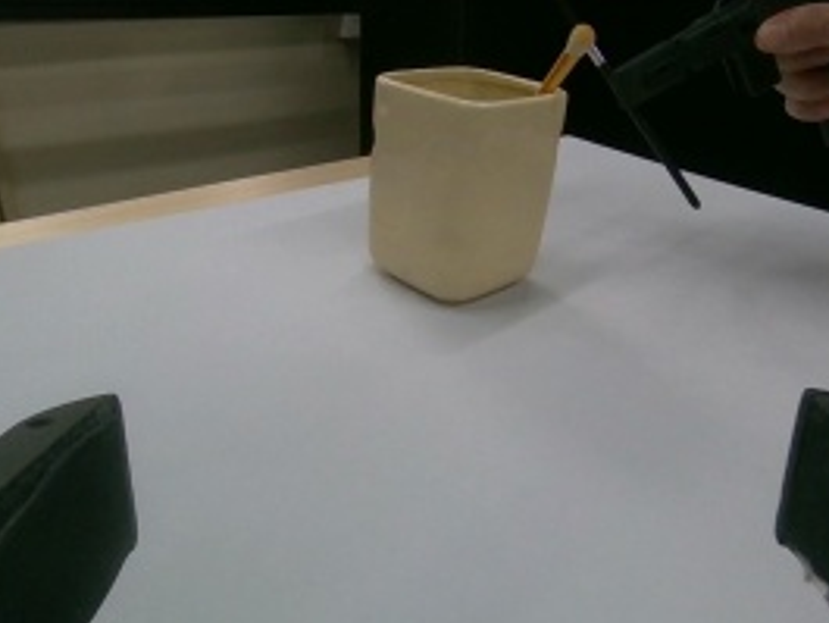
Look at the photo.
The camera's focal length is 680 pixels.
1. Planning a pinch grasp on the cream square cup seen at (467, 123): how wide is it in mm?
97mm
